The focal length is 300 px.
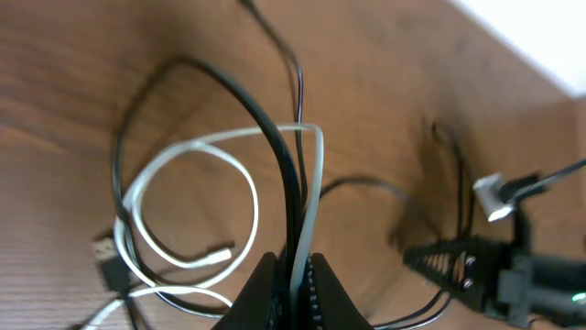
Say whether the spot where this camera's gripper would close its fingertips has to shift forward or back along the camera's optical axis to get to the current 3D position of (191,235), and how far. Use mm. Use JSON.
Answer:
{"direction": "forward", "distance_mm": 134}

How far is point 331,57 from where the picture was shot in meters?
0.328

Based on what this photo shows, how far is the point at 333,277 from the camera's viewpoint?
0.076 meters

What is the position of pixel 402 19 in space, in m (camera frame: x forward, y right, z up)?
(0.405, 0.147, 0.199)

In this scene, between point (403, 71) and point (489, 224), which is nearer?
point (403, 71)

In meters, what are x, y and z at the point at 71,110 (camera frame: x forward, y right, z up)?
(0.197, -0.150, 0.037)

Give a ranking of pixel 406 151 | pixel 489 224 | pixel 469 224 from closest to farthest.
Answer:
pixel 406 151 → pixel 469 224 → pixel 489 224

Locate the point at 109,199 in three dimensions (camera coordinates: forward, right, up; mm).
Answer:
(203, -128, -23)

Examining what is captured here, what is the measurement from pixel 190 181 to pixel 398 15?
35.4cm

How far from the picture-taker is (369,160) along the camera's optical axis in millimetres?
341

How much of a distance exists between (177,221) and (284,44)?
7.62 inches

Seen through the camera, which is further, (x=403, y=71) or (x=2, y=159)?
(x=403, y=71)

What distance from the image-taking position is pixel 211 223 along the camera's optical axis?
0.238 meters

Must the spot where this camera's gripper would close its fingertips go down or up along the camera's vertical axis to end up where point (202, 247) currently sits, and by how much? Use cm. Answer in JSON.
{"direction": "down", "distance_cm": 3.0}

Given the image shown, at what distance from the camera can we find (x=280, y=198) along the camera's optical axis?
10.82 inches

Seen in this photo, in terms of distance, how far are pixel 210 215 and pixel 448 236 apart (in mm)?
331

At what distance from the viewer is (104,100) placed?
0.683 feet

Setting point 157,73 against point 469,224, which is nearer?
point 157,73

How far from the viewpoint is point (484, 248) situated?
0.885 feet

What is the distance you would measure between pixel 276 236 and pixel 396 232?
16.3 centimetres

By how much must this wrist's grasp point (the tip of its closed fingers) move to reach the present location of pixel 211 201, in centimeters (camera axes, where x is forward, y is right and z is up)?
(14.5, -6.7, 0.5)

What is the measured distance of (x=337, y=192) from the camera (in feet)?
1.020

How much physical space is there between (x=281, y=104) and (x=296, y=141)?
3.9 cm

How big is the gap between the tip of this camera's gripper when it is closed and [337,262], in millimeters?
220

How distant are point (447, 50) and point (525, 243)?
30.9cm

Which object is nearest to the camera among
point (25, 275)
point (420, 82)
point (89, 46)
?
point (25, 275)

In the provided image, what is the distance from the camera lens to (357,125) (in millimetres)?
337
